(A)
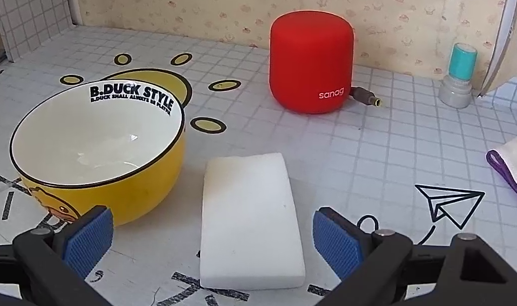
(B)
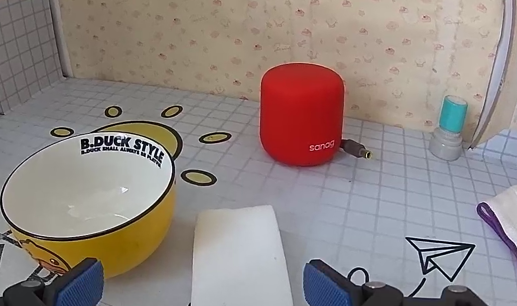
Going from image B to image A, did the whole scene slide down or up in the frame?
Up.
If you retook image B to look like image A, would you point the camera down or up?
Down.
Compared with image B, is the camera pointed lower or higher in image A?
Lower.
